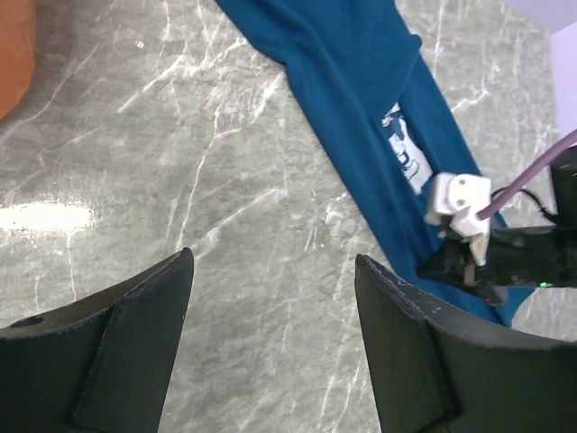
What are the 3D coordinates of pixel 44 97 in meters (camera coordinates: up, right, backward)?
(0.092, -0.185, -0.266)

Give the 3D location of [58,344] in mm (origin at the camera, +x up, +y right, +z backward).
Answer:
(-23, -42, -64)

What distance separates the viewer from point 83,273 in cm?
26.6

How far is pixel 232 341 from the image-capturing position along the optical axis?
0.318m

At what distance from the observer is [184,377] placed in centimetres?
29.4

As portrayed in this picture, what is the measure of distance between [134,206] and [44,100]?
0.102 meters

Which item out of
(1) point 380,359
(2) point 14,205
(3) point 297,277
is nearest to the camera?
(1) point 380,359

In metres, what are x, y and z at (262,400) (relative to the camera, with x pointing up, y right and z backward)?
(-0.169, -0.023, -0.325)

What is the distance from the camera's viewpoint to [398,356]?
0.091m

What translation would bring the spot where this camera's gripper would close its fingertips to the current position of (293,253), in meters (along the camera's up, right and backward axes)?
(-0.018, 0.012, -0.210)

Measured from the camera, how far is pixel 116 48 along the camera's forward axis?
296mm

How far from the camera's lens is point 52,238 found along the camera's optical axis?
0.259m

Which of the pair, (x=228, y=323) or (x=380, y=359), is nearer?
(x=380, y=359)

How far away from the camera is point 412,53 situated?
0.466 m

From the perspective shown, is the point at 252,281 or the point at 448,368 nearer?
the point at 448,368

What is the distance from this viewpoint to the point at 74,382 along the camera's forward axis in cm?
6.9

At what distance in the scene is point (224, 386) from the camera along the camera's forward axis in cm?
30.9

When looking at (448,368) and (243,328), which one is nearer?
(448,368)

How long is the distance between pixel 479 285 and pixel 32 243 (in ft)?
1.214

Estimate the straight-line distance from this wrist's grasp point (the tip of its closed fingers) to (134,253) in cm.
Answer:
18.1

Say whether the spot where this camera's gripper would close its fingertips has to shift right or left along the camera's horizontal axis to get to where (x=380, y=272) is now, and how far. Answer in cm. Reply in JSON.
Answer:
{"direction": "right", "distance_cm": 3.7}

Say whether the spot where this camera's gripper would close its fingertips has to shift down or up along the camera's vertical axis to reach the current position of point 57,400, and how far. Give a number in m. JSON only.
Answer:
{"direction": "down", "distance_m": 0.016}

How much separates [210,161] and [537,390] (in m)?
0.309

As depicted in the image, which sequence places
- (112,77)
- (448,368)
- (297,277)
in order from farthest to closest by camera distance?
(297,277) > (112,77) > (448,368)

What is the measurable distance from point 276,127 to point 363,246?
0.544 feet

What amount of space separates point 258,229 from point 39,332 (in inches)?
11.02

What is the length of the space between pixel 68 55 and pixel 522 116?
69.5cm
